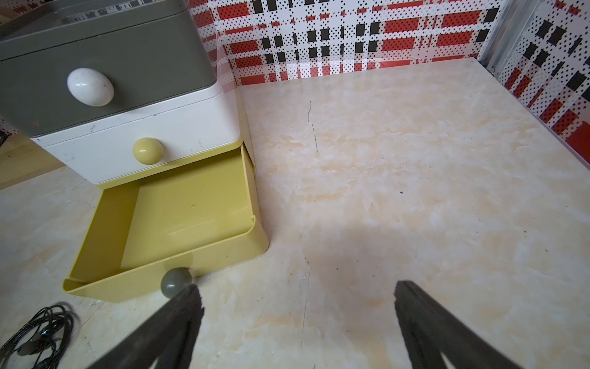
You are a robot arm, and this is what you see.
gripper translation to the white drawer near (x=191, y=127) ... left 12.7 cm, then up 3.2 cm, then forward 18.1 cm
jaw tips to the white knob near (x=89, y=83) forward along the tool axis ... 12.5 cm
TCP approach offset of the yellow knob near (x=148, y=149) ... 15.6 cm
sideways alignment to the yellow knob near (x=148, y=149) ... left 16.7 cm
shift to point the gripper at the white knob near (x=89, y=83) ... left 17.7 cm, then up 7.9 cm
